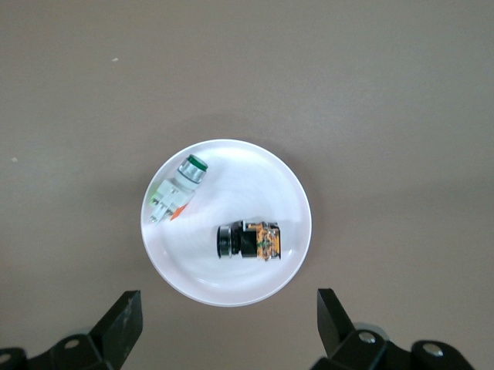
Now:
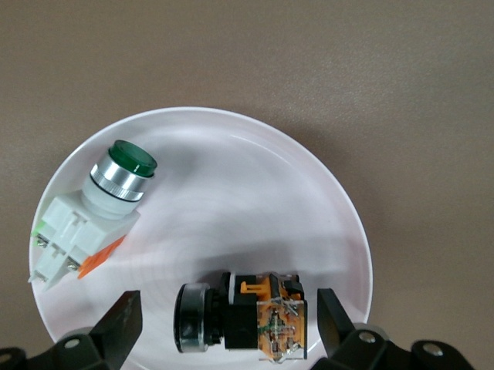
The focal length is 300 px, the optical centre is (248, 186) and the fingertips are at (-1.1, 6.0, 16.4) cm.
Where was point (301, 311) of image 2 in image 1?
[277, 235]
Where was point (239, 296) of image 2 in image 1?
[247, 229]
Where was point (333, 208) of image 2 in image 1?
[294, 190]
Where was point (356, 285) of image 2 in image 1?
[303, 227]
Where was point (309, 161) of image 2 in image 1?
[282, 166]
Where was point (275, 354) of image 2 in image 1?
[265, 257]
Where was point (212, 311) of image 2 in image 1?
[235, 236]
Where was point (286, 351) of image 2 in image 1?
[270, 255]
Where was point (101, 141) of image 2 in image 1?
[182, 154]
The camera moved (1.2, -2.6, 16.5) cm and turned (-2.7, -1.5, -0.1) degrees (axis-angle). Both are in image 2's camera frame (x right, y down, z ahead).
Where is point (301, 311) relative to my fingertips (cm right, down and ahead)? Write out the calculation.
Match in image 1: (277, 235)
Lens distortion: small
Corrected for the turn = (277, 235) rotated by (2.7, 1.5, 0.1) degrees = (285, 221)
Disparity in y = 221 - 311 = -90 px
Pixels from centre = 221 - 186 = 35 px
Depth = (focal length · move down - pixels from centre · move ahead) / disparity = (300 · (-2.6) - 35 · 16.5) / (-90) = (-780 - 577.5) / (-90) = -1357.5 / (-90) = 15.1 cm
Right of the camera = (x - centre x) · depth / focal length = (301 - 248) · 15.1 / 300 = 2.7 cm
Down from the camera = (y - centre y) · depth / focal length = (311 - 186) · 15.1 / 300 = 6.3 cm
Offset = (right, down, depth) - fingertips = (2.7, 6.3, 15.1) - (-1.1, 6.0, 16.4) = (3.8, 0.3, -1.3) cm
If I closed now, would that point be between the fingertips? maybe
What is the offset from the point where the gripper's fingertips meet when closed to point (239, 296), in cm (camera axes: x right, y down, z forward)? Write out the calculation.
Match in image 1: (247, 229)
Lens distortion: small
Corrected for the turn = (247, 229) rotated by (2.7, 1.5, 0.1) degrees = (255, 215)
Disparity in y = 215 - 296 = -81 px
Pixels from centre = 215 - 186 = 29 px
Depth = (focal length · move down - pixels from centre · move ahead) / disparity = (300 · (-2.6) - 29 · 16.5) / (-81) = (-780 - 478.5) / (-81) = -1258.5 / (-81) = 15.5 cm
Right of the camera = (x - centre x) · depth / focal length = (239 - 248) · 15.5 / 300 = -0.5 cm
Down from the camera = (y - centre y) · depth / focal length = (296 - 186) · 15.5 / 300 = 5.7 cm
Offset = (right, down, depth) - fingertips = (-0.5, 5.7, 15.5) - (-1.1, 6.0, 16.4) = (0.6, -0.3, -0.9) cm
If I closed now, would that point be between the fingertips? yes
